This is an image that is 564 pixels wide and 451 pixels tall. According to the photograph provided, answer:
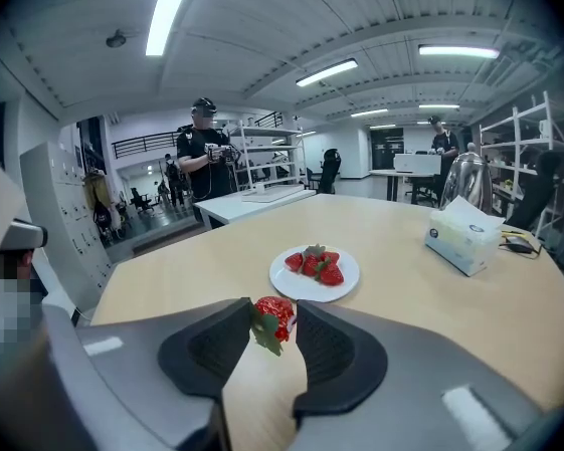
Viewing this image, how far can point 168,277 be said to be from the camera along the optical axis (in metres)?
0.281

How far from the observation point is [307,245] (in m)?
0.325

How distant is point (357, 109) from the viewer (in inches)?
158.92

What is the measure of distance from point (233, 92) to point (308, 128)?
10.222ft

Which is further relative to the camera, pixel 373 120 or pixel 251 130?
pixel 373 120

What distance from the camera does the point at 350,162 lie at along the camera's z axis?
189.26 inches

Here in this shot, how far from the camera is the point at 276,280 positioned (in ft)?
0.782

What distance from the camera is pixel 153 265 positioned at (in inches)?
13.00

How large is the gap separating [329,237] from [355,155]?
5.423m

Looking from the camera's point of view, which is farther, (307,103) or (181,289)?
(307,103)

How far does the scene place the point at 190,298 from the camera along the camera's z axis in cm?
22.3

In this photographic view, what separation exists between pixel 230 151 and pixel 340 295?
1217 mm

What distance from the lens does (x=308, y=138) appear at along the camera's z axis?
204.20 inches

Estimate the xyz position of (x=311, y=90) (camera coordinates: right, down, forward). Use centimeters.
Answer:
(77.2, -341.8, 307.3)

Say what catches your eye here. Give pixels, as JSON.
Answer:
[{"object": "strawberry", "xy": [274, 316]}]

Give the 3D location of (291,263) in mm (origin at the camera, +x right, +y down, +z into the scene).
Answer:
(16, 66, 259)

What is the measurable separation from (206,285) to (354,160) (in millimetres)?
5656

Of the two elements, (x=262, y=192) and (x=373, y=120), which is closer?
(x=262, y=192)
